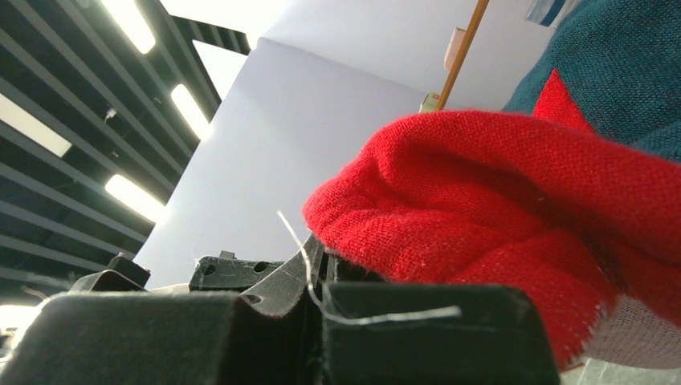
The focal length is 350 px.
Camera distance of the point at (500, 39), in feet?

2.3 ft

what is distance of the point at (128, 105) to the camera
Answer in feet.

6.9 ft

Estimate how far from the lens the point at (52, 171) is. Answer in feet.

5.9 ft

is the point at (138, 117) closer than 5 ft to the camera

no

